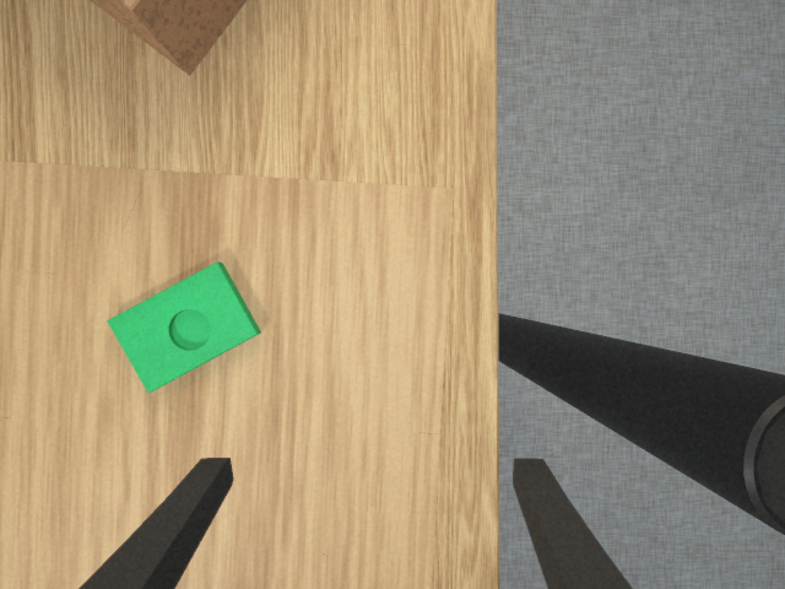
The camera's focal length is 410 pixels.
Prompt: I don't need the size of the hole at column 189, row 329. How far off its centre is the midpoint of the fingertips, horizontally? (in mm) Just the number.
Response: 104

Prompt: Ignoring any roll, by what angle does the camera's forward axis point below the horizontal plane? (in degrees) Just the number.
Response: 88

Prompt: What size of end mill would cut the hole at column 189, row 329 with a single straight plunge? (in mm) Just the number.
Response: 23

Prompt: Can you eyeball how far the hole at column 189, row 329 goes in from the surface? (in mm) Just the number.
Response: 4

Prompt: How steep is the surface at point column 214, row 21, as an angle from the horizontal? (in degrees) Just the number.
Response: 90

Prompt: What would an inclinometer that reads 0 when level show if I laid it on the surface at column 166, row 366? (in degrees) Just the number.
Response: 0

